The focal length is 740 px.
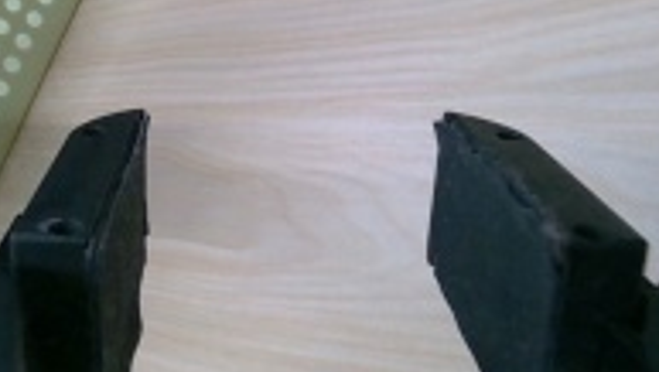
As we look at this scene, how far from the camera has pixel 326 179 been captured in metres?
0.256

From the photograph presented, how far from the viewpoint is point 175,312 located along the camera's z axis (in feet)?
0.881

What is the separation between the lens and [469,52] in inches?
9.55

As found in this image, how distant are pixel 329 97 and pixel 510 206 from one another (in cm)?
18.9

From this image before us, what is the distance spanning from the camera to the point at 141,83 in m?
0.344

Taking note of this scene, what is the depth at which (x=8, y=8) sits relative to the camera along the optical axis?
379 millimetres

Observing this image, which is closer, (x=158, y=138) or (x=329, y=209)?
(x=329, y=209)

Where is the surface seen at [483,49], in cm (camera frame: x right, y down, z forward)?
(4.8, -4.4, 24.1)

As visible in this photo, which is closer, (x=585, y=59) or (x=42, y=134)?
(x=585, y=59)

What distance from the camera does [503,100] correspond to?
0.750 ft

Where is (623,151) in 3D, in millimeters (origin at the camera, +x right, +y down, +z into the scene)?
(74, -9, 203)

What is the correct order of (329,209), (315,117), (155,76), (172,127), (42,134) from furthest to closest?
(42,134)
(155,76)
(172,127)
(315,117)
(329,209)

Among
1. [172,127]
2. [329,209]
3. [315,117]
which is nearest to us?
[329,209]

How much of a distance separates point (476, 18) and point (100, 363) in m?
0.201

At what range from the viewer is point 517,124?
8.79 inches

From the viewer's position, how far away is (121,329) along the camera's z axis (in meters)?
0.081

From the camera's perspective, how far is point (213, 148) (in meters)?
0.295

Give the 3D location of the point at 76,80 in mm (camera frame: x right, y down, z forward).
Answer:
(-136, -57, 383)

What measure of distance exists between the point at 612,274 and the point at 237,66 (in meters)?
0.249

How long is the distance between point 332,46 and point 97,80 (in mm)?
151

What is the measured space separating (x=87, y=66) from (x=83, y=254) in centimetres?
33.9

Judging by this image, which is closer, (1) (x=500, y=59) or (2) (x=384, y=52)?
(1) (x=500, y=59)

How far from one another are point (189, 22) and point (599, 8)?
0.616 ft
